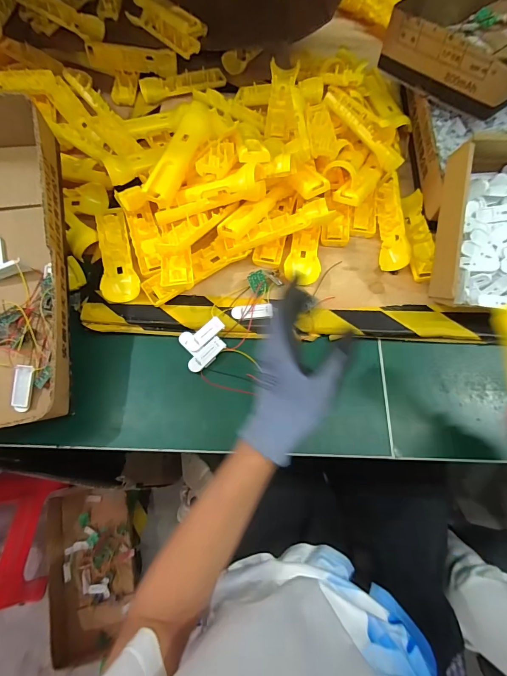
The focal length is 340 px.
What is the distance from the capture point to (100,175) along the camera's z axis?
1.774ft

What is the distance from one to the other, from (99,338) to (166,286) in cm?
12.3

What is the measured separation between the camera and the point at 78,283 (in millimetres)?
498

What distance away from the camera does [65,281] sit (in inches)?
17.52

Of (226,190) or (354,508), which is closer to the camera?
(226,190)

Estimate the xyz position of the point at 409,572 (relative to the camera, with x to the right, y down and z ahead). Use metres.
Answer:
(0.236, 0.355, 0.510)

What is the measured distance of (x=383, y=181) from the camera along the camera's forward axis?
541mm

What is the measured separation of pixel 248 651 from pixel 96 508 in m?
0.967

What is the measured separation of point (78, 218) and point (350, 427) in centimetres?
50.2

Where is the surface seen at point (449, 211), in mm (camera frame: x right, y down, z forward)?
(256, -165, 439)

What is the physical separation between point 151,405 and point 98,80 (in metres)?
0.738

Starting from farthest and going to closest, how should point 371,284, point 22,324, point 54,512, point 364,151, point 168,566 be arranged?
point 54,512 > point 364,151 > point 371,284 > point 22,324 > point 168,566

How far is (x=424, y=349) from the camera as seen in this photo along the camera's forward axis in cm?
47.4

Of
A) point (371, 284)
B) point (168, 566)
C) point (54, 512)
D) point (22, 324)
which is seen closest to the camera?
point (168, 566)

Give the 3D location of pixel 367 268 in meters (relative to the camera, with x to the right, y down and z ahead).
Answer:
(0.173, -0.107, 0.514)

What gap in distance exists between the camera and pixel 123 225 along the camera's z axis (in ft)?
1.705

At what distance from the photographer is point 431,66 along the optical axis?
50.4 centimetres

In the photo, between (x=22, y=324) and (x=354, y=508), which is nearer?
(x=22, y=324)

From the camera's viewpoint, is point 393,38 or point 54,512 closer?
point 393,38

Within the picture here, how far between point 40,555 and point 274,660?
106.5 centimetres

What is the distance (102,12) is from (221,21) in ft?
0.816

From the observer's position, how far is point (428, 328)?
1.555ft

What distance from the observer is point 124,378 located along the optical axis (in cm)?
45.8
